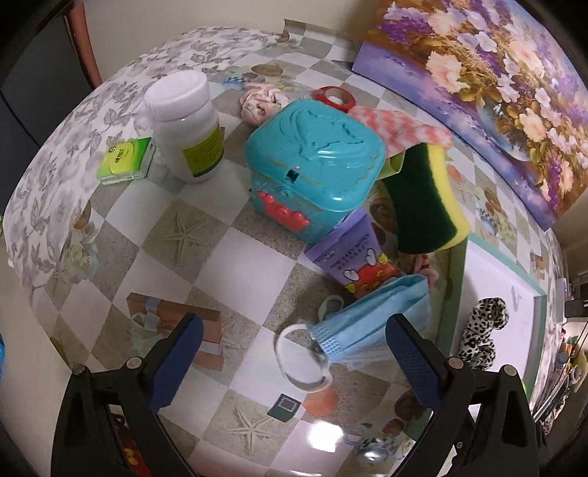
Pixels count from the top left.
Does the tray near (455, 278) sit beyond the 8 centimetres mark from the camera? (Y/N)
Y

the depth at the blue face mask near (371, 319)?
Around 14.0 centimetres

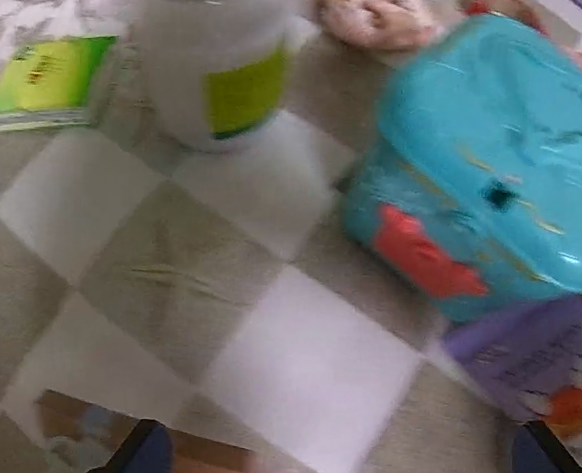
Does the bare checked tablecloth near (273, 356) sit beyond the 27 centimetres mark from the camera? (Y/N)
N

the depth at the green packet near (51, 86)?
Around 17.0 centimetres

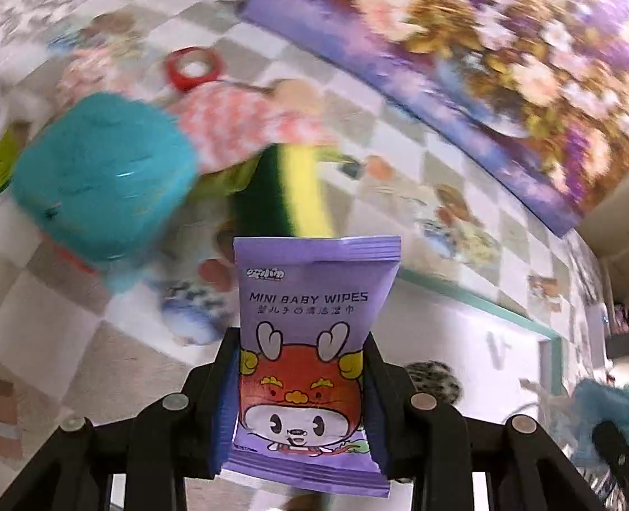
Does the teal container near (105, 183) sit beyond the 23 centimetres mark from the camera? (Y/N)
N

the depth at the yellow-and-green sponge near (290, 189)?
Around 18.6 centimetres

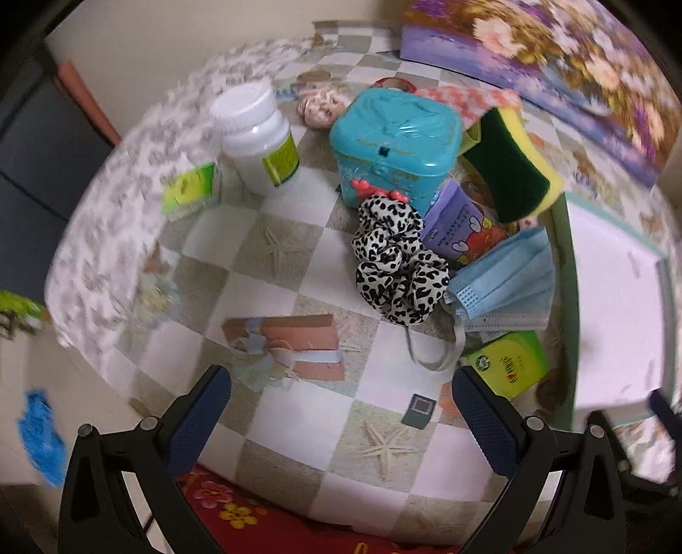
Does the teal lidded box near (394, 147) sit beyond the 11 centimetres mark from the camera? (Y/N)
Y

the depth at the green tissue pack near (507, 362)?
Around 16.4 centimetres

